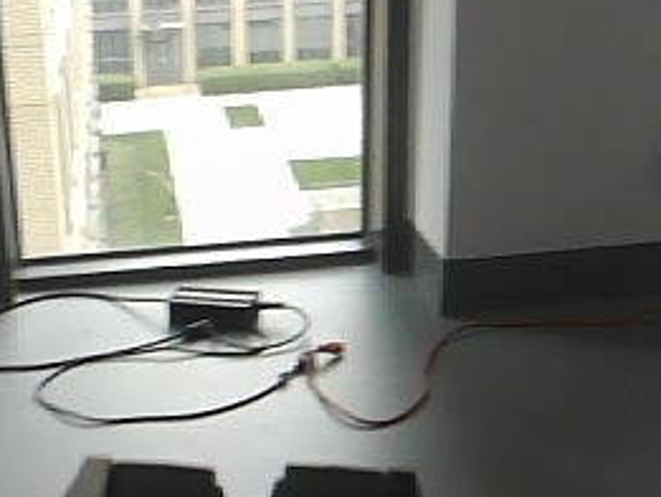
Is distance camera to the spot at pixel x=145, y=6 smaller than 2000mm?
No.
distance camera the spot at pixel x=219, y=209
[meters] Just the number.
2.673
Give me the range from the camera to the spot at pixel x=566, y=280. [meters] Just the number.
2.387
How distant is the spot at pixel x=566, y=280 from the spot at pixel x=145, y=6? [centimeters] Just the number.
103.7
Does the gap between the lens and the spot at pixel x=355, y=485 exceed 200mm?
No.
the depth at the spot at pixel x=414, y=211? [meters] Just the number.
2.482
